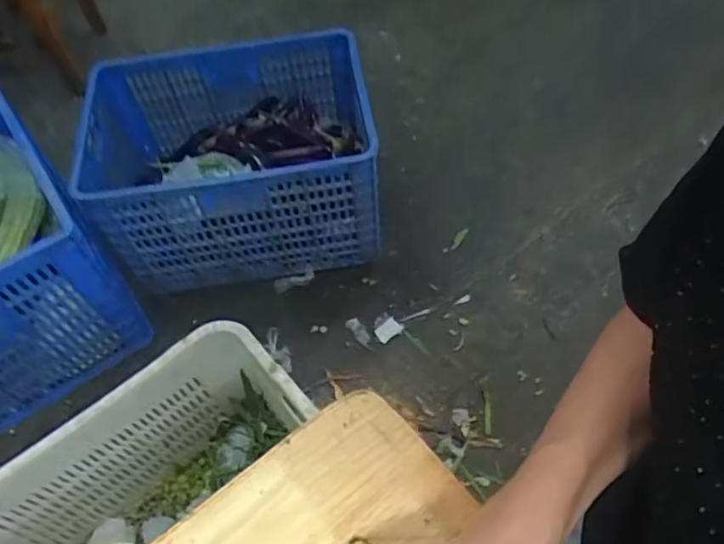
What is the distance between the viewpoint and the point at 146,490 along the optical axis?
3.673ft

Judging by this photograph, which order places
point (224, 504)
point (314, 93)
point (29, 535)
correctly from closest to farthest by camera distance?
point (224, 504) < point (29, 535) < point (314, 93)

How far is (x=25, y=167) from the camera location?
1130 mm

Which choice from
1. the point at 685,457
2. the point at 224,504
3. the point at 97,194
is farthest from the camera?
the point at 97,194

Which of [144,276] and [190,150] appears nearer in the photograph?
[144,276]

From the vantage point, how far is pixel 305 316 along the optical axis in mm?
1480

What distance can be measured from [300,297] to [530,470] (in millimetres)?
1132

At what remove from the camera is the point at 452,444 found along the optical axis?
1.14 metres

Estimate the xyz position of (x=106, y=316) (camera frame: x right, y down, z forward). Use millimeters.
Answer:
(-530, 93, 1204)

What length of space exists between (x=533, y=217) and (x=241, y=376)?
2.633 ft

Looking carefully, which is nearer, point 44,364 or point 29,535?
point 29,535

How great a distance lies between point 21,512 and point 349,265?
0.82 m

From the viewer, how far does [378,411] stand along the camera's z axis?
419 millimetres

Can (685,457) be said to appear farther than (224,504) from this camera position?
No

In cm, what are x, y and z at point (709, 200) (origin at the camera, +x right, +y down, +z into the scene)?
(17.7, -3.6, 29.4)

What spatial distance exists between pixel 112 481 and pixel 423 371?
0.64m

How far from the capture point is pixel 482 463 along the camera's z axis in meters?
1.11

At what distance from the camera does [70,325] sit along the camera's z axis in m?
1.15

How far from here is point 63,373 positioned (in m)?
1.22

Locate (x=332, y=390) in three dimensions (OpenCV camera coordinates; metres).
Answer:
(-0.061, 0.248, 1.211)

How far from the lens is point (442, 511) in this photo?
1.243 feet

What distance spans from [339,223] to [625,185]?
73.3cm

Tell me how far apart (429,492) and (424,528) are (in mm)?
23
